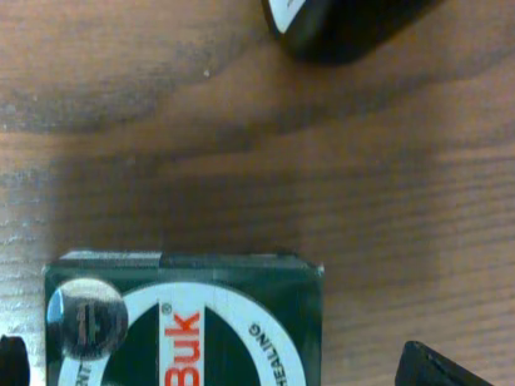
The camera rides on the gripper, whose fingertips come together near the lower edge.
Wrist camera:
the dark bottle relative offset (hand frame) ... 3 centimetres to the right, then 7 centimetres up, then 5 centimetres forward
